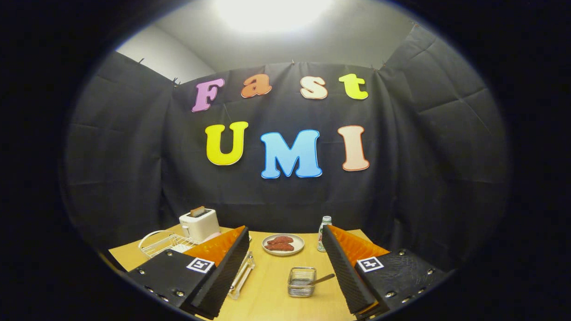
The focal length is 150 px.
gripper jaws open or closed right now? Open
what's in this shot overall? A fisheye view of a gripper over a wooden table with a toaster, a plate of food, a small glass container and a bottle, in front of a black curtain with colorful letters.
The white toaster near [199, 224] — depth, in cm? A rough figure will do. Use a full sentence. Looking through the camera, the white toaster near [199, 224] is about 56 cm away.
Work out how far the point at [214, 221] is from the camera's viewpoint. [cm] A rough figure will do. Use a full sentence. The scene depth at the point at [214, 221] is 70 cm.
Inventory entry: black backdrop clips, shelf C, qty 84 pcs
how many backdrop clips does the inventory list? The inventory lists 84 pcs of backdrop clips.
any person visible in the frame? No
